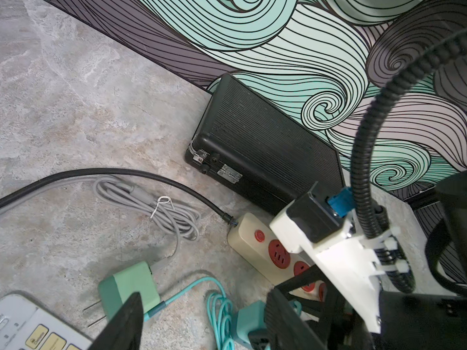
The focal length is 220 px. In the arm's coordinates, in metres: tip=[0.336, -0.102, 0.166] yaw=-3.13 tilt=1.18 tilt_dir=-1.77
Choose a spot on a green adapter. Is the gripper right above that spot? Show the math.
Green adapter: pixel (131, 280)
Going straight down, the gripper lands at: (129, 329)
Gap right in the image ≈ -0.011 m
Gap up in the image ≈ 0.033 m
Image right, in the arm's axes = (cos(yaw), sin(yaw)) = (cos(-3.13), sin(-3.13)) = (-1.000, -0.012)
Image up, in the arm's axes = (-sin(yaw), cos(yaw)) = (0.012, -1.000)
Move = gap right · image right + gap up · image up = -0.011 · (-1.000, -0.012) + 0.033 · (0.012, -1.000) = (0.011, -0.033) m
New position = tip + move = (0.336, -0.102) + (0.011, -0.033) = (0.347, -0.135) m
Distance to move = √(0.011² + (-0.033)²) = 0.035 m
Lined up (within 0.02 m)? 0.035 ≥ 0.02, so no
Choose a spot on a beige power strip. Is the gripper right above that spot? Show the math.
Beige power strip: pixel (252, 238)
Going straight down, the gripper lands at: (129, 329)
Gap right in the image ≈ 0.135 m
Gap up in the image ≈ 0.097 m
Image right, in the arm's axes = (cos(yaw), sin(yaw)) = (cos(-3.13), sin(-3.13)) = (-1.000, -0.012)
Image up, in the arm's axes = (-sin(yaw), cos(yaw)) = (0.012, -1.000)
Move = gap right · image right + gap up · image up = 0.135 · (-1.000, -0.012) + 0.097 · (0.012, -1.000) = (-0.134, -0.099) m
New position = tip + move = (0.336, -0.102) + (-0.134, -0.099) = (0.202, -0.201) m
Distance to move = √((-0.134)² + (-0.099)²) = 0.167 m
Lined up (within 0.02 m)? 0.167 ≥ 0.02, so no
